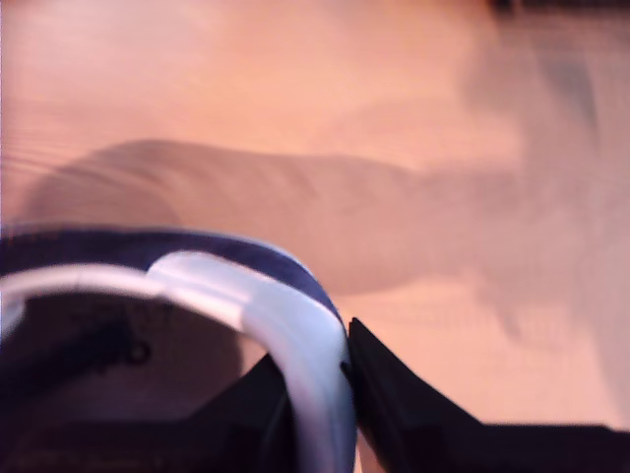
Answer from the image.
Prompt: Quick one: depth of the spot at pixel <447, 152>?
Response: approx. 0.290 m

Prompt: Please tell me the depth of the spot at pixel <374, 66> as seen from the camera.
Response: approx. 0.293 m

Prompt: For this image, determine the depth of the spot at pixel <532, 258>.
Response: approx. 0.287 m

Prompt: The spot at pixel <377, 54> nearer to the lens than the spot at pixel <554, 445>? (yes/no)
Response: no

Prompt: Please tell me the depth of the spot at pixel <338, 242> as seen from the camera.
Response: approx. 0.293 m

Prompt: Range to the spot at pixel <41, 23>?
Response: approx. 0.302 m

Prompt: Estimate the real-world distance between the spot at pixel <554, 445> and the spot at pixel <377, 54>.
Response: approx. 0.279 m

Prompt: Give an estimate of the distance between the spot at pixel <41, 23> and the spot at pixel <447, 152>.
Response: approx. 0.285 m

